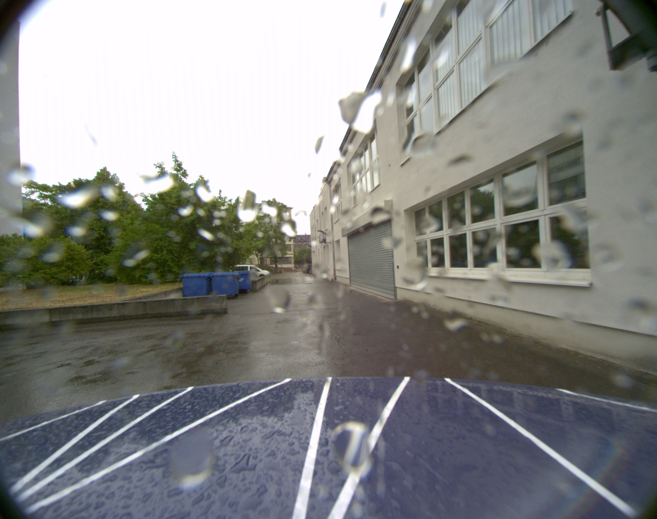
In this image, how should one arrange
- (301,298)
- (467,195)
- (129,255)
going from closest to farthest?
(467,195), (301,298), (129,255)

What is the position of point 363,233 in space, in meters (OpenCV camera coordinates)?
(1.70, -1.47, 11.84)

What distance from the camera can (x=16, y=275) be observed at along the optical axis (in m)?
12.6

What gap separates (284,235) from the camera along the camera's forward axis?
44078 millimetres

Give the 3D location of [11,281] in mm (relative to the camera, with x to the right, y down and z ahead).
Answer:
(-16648, 1038, 12073)

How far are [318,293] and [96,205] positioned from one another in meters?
28.7

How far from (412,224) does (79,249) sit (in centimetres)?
1928

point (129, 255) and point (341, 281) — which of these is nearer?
point (129, 255)

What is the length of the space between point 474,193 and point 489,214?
11.5ft

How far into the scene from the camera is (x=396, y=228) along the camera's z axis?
8.18 metres

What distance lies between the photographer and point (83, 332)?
20.1ft

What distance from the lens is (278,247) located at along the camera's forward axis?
4310cm

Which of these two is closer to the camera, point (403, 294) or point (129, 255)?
point (403, 294)

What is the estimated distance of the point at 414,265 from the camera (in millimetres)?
7709

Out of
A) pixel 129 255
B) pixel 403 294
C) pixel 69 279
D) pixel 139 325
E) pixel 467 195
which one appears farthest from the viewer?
pixel 69 279

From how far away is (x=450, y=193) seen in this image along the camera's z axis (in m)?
5.71

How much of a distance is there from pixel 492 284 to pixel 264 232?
4571 centimetres

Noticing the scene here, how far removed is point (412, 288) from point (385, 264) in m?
2.15

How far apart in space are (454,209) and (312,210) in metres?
25.7

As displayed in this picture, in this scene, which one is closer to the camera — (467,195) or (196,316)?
(467,195)

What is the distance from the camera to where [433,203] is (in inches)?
260

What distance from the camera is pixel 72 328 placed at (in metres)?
6.23

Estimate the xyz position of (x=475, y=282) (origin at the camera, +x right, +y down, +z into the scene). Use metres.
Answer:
(3.01, 0.42, 4.76)
